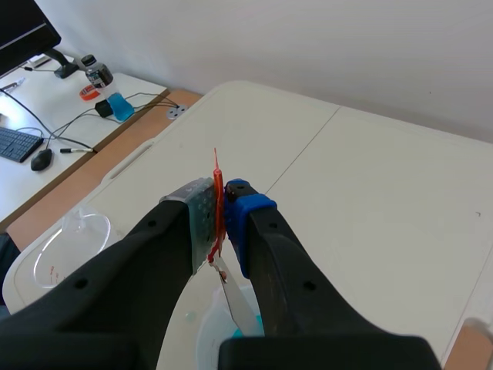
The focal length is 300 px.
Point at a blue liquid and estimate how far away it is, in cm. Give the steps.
Pixel: (122, 108)
Endpoints: (109, 97), (128, 116)
Apparent span = √((128 - 109)² + (116 - 97)²) = 27 px
Physical span ≈ 8.8 cm
Distance from the camera = focal length · physical span / apparent span = 300 · 8.8 / 27 = 97.8 cm
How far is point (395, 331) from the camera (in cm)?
28.7
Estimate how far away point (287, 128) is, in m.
0.503
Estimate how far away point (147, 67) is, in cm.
115.4
